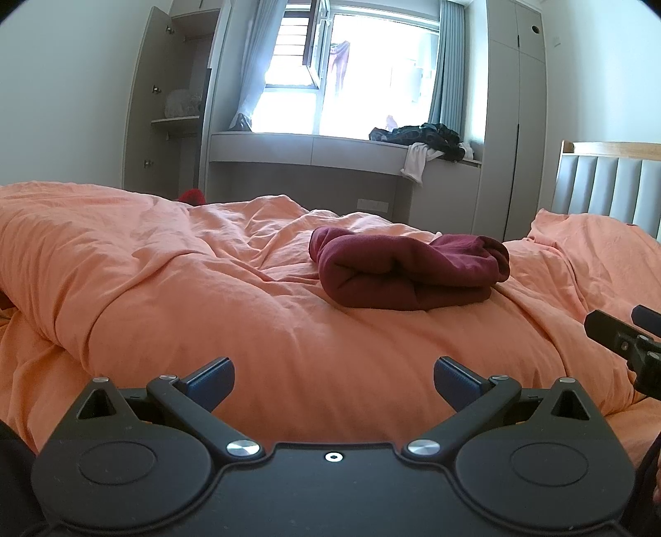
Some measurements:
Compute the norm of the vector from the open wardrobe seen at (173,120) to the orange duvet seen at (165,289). They're about 204.5 centimeters apart.
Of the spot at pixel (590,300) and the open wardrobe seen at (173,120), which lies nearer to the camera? The nearer one is the spot at pixel (590,300).
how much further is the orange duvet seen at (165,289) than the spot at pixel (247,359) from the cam My estimate is 5.0 centimeters.
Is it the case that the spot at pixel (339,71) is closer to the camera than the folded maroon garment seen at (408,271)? Nope.
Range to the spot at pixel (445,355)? I'd estimate 24.7 centimeters.
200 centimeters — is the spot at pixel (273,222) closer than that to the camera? Yep.
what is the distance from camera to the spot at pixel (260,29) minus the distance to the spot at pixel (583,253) by 115.3 centimeters
